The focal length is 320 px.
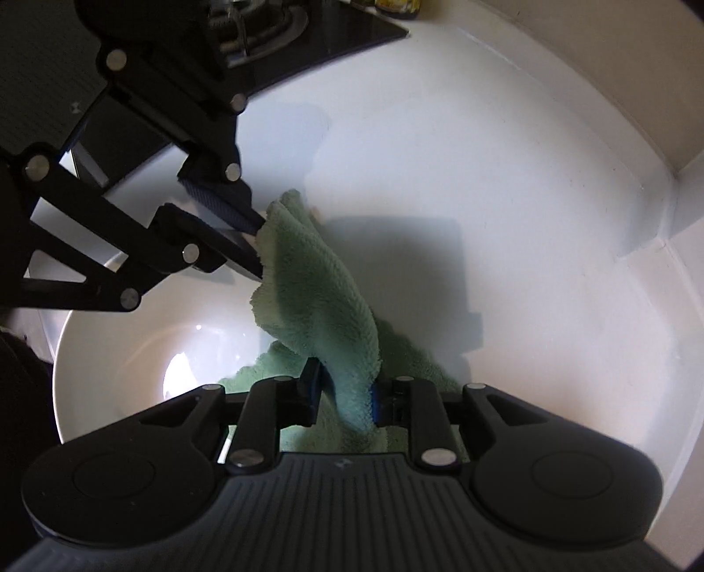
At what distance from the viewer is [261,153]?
0.26 metres

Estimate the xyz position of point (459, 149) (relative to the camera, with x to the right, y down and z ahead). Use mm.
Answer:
(107, -125, 270)

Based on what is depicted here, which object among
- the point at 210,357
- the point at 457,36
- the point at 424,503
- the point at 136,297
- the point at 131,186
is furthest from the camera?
the point at 457,36

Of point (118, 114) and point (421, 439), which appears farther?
point (118, 114)

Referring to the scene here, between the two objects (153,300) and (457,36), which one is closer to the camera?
(153,300)

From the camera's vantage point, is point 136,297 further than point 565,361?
No

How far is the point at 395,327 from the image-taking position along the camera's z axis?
22.1 centimetres

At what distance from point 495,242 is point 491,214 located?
27 mm

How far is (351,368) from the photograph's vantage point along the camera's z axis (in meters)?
0.11

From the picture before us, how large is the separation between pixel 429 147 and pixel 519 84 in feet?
0.66

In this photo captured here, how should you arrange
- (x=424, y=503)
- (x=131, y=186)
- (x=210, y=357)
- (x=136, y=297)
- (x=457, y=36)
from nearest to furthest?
(x=424, y=503)
(x=136, y=297)
(x=210, y=357)
(x=131, y=186)
(x=457, y=36)

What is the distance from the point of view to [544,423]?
0.06 metres

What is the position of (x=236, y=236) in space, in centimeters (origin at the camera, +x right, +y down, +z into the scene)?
(-4.8, -2.1, 13.9)

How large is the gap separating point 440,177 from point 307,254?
0.18 meters

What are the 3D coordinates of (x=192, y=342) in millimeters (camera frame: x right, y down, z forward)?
(-107, 41, 212)

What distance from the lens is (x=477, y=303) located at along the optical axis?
0.746ft

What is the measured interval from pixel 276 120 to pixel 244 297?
17.2cm

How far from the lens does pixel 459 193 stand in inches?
10.05

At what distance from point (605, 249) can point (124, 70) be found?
0.38 m

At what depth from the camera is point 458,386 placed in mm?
210

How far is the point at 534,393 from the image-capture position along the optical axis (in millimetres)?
208

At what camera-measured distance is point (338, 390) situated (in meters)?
0.11

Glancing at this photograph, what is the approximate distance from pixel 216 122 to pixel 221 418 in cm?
10.6
